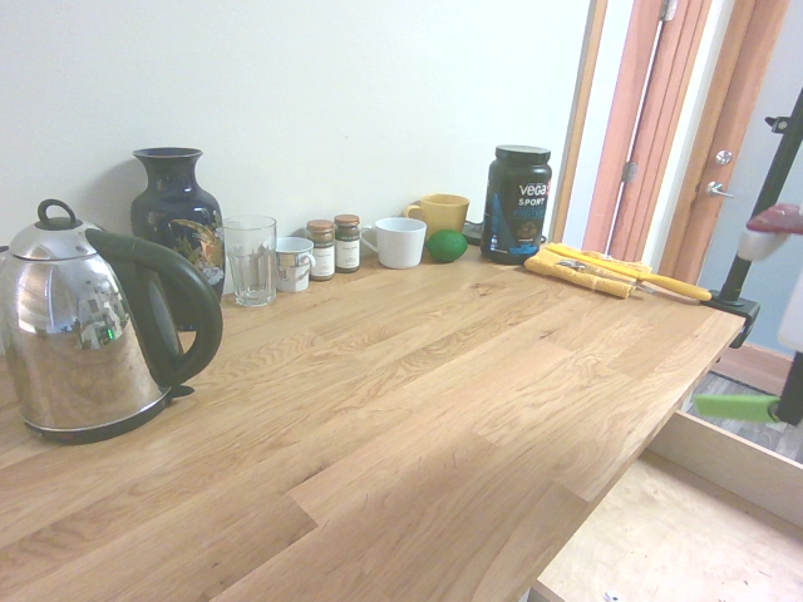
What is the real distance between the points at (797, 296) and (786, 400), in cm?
14.2
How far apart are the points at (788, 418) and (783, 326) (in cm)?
14.1
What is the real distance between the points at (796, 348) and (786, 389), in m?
0.104
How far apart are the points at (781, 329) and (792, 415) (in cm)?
13.5
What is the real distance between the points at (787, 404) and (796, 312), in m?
0.137
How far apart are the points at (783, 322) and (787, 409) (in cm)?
13.4
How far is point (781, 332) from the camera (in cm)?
34.7
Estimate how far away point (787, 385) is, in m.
0.419
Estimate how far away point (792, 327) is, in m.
0.340
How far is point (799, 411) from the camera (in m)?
0.420
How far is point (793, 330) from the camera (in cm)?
34.0
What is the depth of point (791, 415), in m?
0.427
